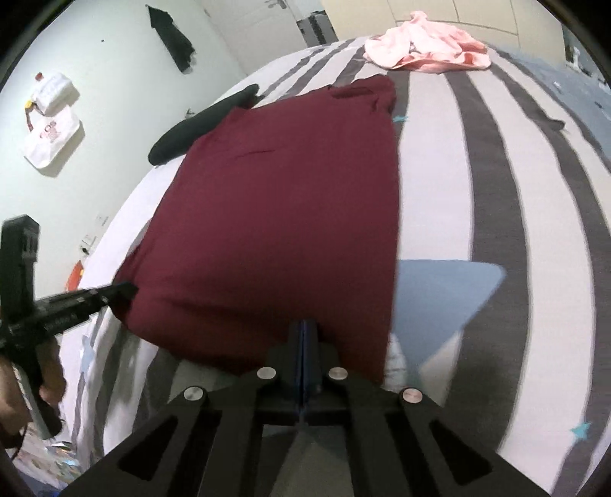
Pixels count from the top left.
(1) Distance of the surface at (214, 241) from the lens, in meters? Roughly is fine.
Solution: 0.17 m.
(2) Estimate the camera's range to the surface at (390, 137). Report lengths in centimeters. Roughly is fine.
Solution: 17 cm.
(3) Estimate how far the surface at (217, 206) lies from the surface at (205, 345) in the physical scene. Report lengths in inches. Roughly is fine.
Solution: 5 in.
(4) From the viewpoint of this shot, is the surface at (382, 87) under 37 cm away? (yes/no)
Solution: Yes.
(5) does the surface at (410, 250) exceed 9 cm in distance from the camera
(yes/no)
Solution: Yes.
